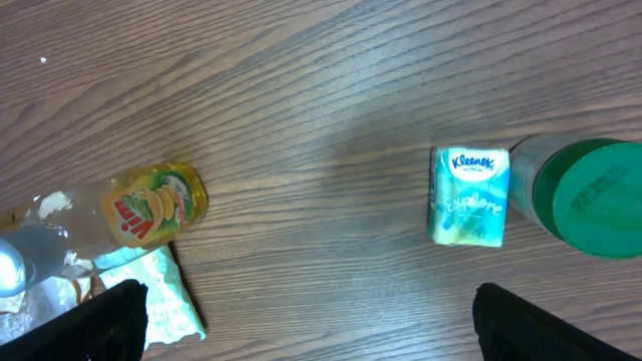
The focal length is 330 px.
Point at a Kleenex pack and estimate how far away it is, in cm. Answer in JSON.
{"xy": [471, 170], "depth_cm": 23.8}
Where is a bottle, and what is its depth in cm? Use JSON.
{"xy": [90, 226], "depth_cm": 18.8}
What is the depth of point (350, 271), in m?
0.30
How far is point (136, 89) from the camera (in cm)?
30.0
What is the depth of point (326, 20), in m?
0.26
